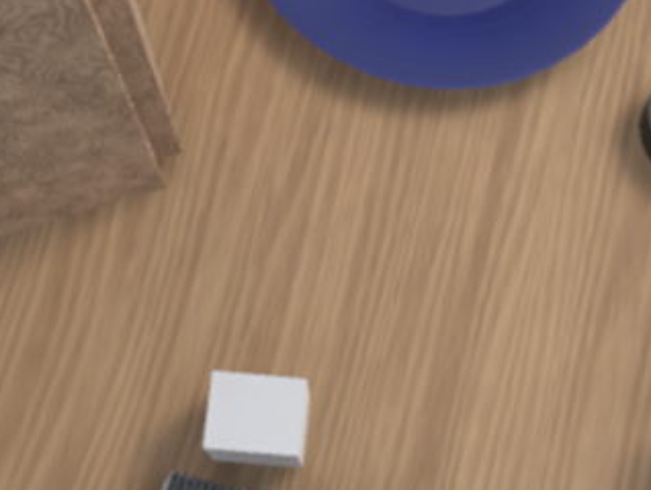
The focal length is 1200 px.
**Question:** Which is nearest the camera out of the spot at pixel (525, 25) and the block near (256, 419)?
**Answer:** the block near (256, 419)

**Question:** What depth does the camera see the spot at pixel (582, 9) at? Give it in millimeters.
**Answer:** ~543 millimeters

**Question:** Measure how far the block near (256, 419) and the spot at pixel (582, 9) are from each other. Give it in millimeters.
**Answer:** ~240 millimeters

